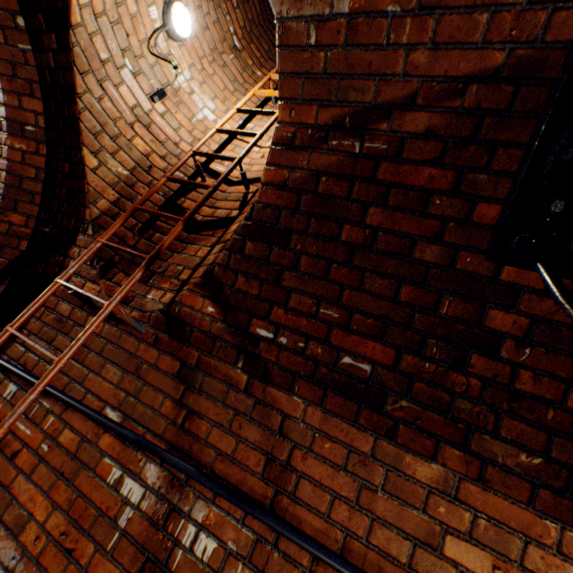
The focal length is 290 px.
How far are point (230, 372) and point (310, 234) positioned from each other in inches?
31.3

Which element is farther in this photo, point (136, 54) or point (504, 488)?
point (136, 54)

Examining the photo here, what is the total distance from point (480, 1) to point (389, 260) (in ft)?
2.86

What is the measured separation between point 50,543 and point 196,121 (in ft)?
9.54

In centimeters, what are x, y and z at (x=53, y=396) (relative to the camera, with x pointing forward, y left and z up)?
(160, 130, -61)

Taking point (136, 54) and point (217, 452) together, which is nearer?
point (217, 452)

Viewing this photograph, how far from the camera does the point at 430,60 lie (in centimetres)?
102

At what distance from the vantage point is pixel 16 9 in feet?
5.86

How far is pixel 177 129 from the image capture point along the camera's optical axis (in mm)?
2406

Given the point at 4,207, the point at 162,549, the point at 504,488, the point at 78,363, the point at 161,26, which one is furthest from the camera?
the point at 161,26

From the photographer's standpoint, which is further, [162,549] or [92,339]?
[92,339]

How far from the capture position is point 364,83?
3.71 ft

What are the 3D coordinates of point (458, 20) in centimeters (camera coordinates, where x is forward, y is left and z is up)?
(95, -57, 88)

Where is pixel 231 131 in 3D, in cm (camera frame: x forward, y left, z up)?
(222, 43, 120)

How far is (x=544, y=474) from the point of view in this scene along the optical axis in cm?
100

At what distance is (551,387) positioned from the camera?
1.03 meters

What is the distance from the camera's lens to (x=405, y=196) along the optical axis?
1175mm

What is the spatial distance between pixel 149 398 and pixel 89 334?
46 cm

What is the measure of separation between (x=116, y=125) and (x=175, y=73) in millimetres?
743

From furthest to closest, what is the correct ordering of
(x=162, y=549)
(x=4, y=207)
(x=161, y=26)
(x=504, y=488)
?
(x=161, y=26)
(x=4, y=207)
(x=162, y=549)
(x=504, y=488)

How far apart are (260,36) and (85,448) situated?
12.9 ft

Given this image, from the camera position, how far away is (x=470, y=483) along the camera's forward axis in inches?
41.8

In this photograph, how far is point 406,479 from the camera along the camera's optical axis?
1124 mm
